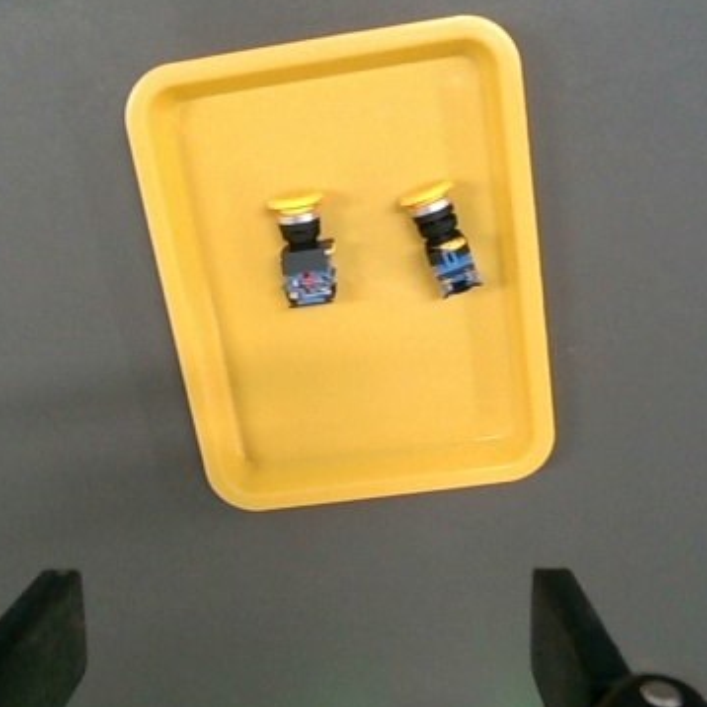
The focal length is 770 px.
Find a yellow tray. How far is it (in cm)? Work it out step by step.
Position in the image: (392, 388)
Edges: (316, 40), (372, 497)
Apparent size = √((372 - 316)² + (497 - 40)²) = 460 px
True size ≈ 33.3 cm
Depth = focal length · true size / apparent size = 770 · 33.3 / 460 = 55.7 cm
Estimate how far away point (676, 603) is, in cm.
63.2
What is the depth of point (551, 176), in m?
0.539
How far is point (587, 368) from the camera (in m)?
0.578
